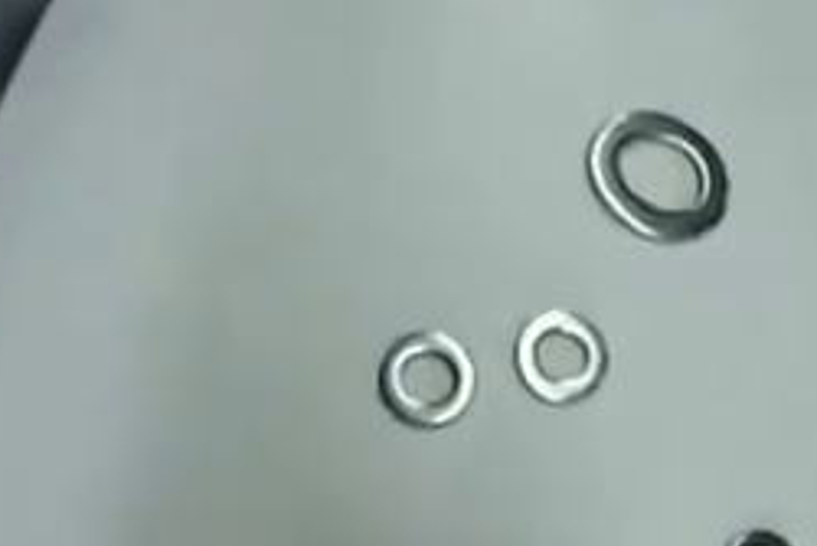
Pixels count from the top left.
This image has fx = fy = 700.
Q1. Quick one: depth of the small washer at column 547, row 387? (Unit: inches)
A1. 5.4 in.

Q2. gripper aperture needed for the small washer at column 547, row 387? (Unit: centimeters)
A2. 1.9 cm.

